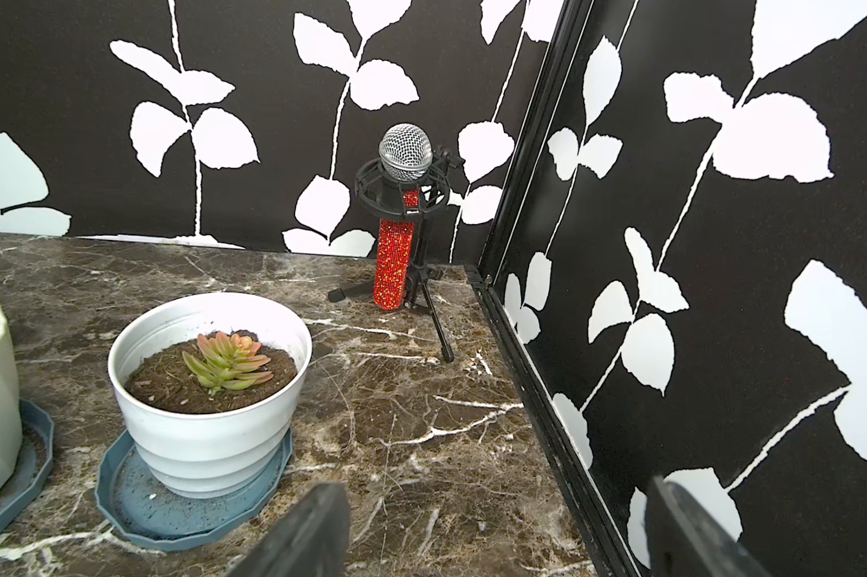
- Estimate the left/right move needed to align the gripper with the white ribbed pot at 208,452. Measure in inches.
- Left 7.9 in
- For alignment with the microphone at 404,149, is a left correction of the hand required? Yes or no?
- Yes
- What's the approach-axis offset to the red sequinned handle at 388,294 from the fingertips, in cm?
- 38.6 cm
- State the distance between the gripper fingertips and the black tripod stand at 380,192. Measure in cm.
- 36.5 cm
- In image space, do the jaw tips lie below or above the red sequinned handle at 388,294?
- Below
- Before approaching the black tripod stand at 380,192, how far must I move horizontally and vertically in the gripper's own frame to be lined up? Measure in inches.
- Left 4.6 in; down 1.6 in
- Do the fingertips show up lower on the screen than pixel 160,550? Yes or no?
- No
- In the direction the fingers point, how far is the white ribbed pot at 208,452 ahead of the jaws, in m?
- 0.140 m
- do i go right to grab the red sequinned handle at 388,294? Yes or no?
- No
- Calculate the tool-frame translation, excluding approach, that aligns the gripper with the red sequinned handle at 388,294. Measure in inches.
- Left 5.2 in; down 7.0 in
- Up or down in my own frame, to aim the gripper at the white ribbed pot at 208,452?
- Down
